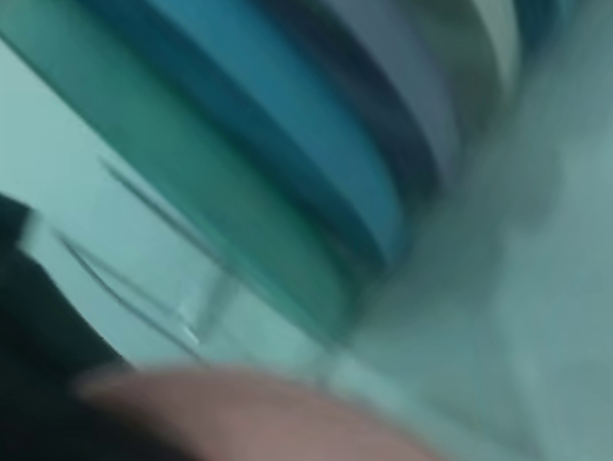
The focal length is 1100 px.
How far back from the lens is the spot at pixel (610, 208)? Approx. 42.8 cm
Depth estimate for the spot at pixel (162, 270), please. Approx. 58.2 cm
How far off is the spot at pixel (391, 361) from whoever took this picture? Approx. 45.6 cm
